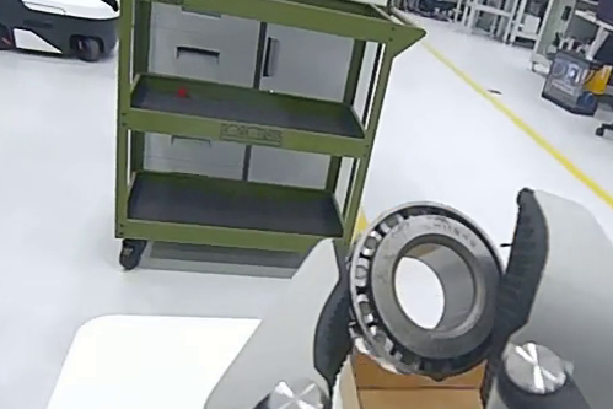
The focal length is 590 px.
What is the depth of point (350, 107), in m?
1.73
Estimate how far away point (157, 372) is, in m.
0.51
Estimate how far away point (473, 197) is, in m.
2.35
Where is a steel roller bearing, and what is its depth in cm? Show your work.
Position in the image: (440, 237)
Opposite edges: (411, 372), (433, 206)
Size in the image = sqrt((433 - 411)**2 + (372 - 206)**2) = 167 px
Real size ~ 3.4 cm
Depth = focal length * real size / size in the image = 590 * 3.4 / 167 = 12.0 cm
